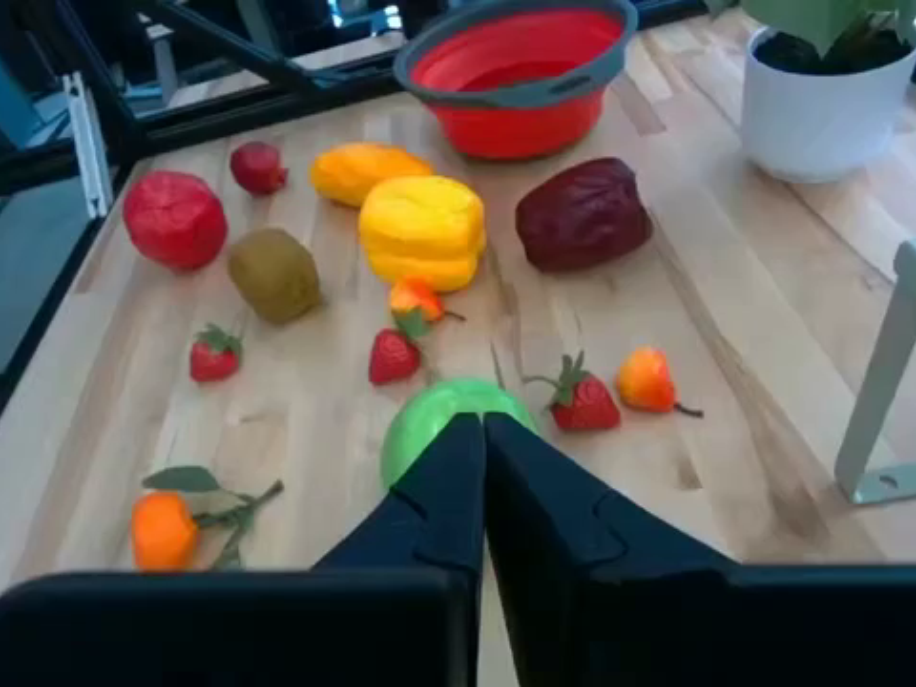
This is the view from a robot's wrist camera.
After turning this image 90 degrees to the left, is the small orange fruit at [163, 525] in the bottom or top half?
bottom
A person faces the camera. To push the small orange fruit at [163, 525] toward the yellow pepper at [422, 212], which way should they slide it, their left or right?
left
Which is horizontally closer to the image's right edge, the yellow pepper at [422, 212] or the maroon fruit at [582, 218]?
the maroon fruit
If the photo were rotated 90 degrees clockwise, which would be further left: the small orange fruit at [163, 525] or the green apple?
the small orange fruit
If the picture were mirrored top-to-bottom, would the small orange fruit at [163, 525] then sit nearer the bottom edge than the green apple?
no
